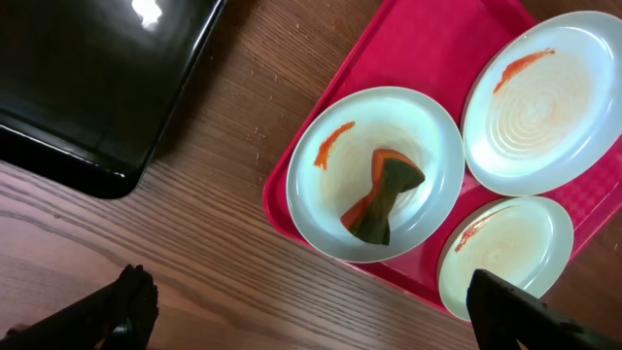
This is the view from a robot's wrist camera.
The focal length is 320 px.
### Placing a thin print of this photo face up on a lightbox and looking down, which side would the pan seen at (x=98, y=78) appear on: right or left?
left

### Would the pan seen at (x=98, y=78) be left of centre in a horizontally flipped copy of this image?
no

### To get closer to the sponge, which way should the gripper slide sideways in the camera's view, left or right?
right

